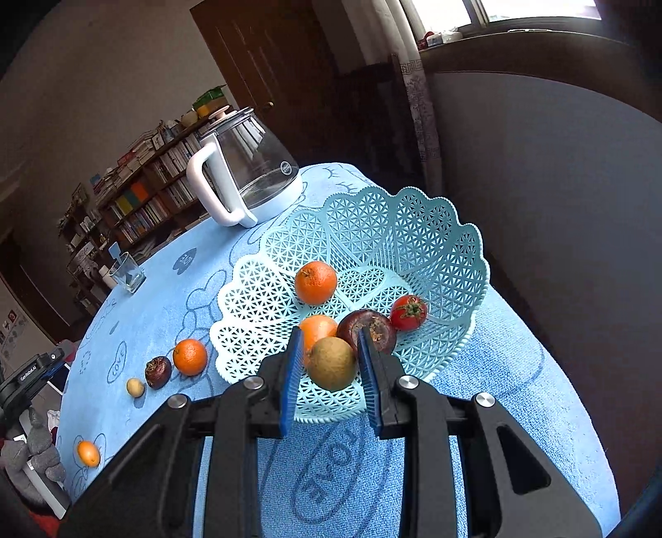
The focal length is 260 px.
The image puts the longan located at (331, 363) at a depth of 11.2 cm.
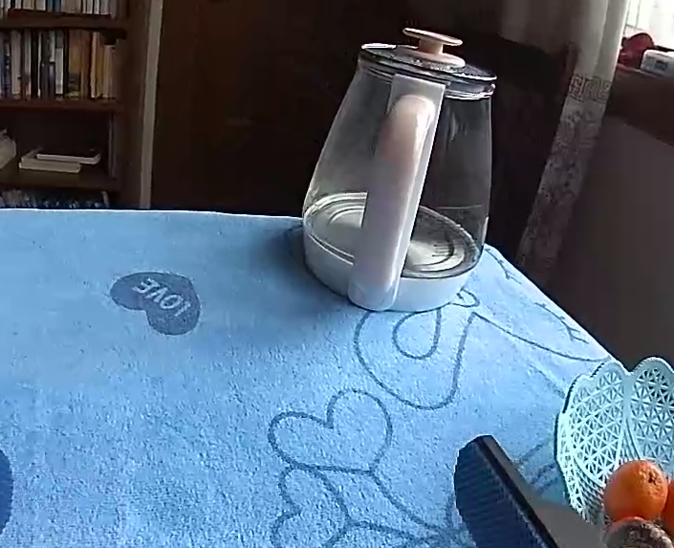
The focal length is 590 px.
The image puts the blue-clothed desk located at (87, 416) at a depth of 28.5 cm.
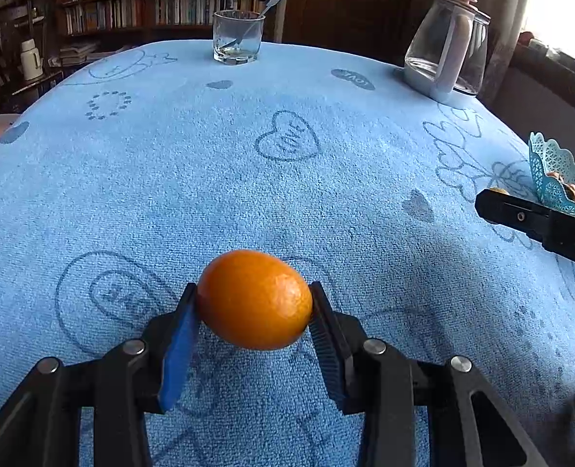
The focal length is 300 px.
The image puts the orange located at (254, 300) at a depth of 9.6 cm.
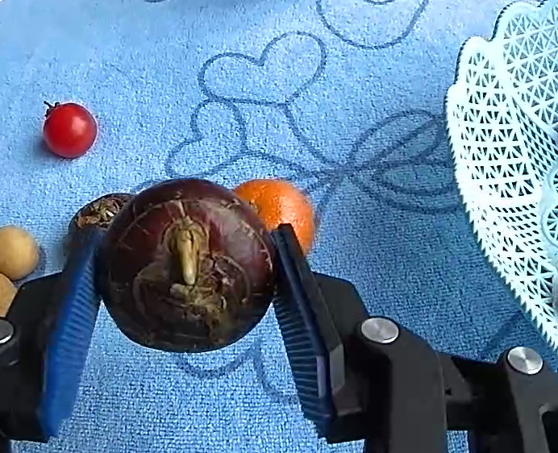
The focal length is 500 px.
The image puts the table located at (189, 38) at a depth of 29.6 cm.
